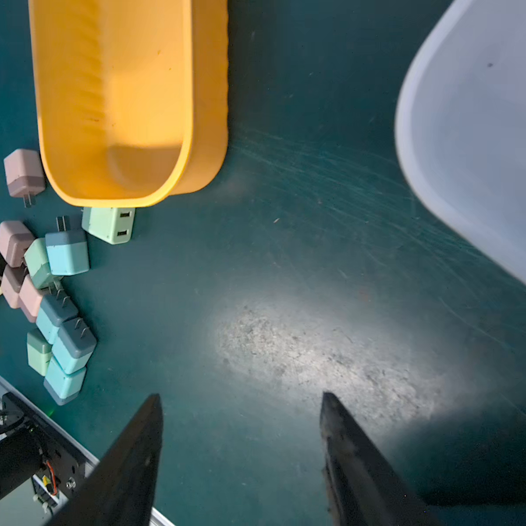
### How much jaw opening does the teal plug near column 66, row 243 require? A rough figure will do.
4 cm

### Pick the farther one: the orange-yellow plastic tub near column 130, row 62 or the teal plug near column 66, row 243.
the teal plug

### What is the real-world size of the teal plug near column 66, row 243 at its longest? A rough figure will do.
6 cm

